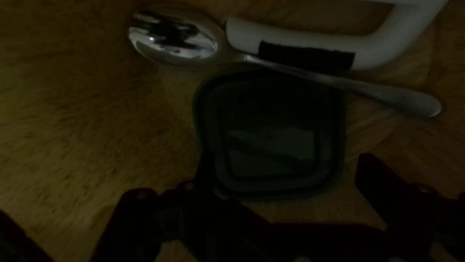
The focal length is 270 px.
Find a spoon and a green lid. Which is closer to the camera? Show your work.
Spoon: at (291, 69), depth ~ 14.9 cm
Green lid: at (269, 145), depth ~ 17.2 cm
Compare the depths: 14.9 < 17.2
Closer: spoon
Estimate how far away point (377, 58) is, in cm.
13.5
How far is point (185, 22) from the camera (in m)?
0.144
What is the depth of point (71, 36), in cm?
12.6
